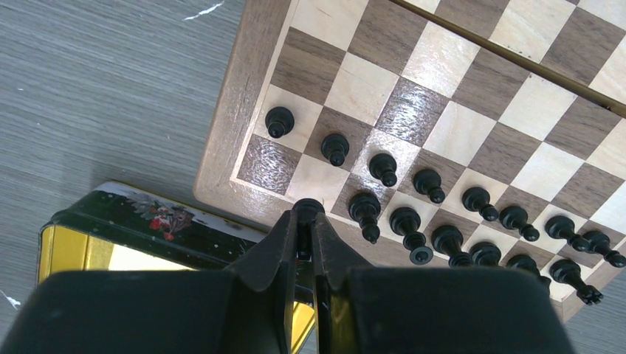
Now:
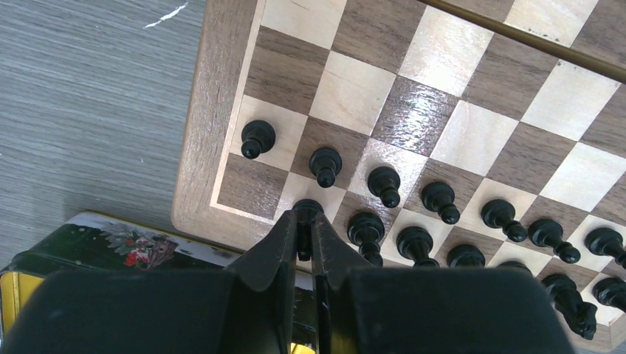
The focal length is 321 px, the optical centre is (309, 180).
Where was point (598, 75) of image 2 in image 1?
[560, 88]
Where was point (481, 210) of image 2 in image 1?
[462, 196]
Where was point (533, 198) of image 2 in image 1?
[505, 187]
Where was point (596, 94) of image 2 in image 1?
[558, 103]
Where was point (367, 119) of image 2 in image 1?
[373, 111]
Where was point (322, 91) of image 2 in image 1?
[336, 86]
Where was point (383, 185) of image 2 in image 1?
[383, 168]
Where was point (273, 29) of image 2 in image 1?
[300, 31]
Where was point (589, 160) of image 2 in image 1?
[551, 157]
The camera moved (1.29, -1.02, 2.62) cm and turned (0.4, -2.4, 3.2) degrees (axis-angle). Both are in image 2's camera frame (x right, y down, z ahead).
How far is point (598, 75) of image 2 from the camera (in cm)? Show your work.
In image 1: (560, 88)
Lens distortion: small
With the camera's turn undone = (560, 88) rotated by (-0.4, 2.4, -3.2) degrees = (576, 73)
Disparity in x = 576 - 598 = -22 px
Pixels from centre = 576 - 309 = 267 px
Depth = (focal length · move right - pixels from centre · move ahead) / disparity = (321 · 1.29 - 267 · 2.62) / (-22) = (414.09 - 699.54) / (-22) = -285.45 / (-22) = 13.0 cm
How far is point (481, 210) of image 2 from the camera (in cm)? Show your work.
In image 1: (462, 196)
Lens distortion: small
With the camera's turn undone = (462, 196) rotated by (-0.4, 2.4, -3.2) degrees = (480, 189)
Disparity in y = 189 - 210 = -21 px
Pixels from centre = 189 - 180 = 9 px
Depth = (focal length · move down - pixels from centre · move ahead) / disparity = (321 · (-1.02) - 9 · 2.62) / (-21) = (-327.42 - 23.58) / (-21) = -351 / (-21) = 16.7 cm
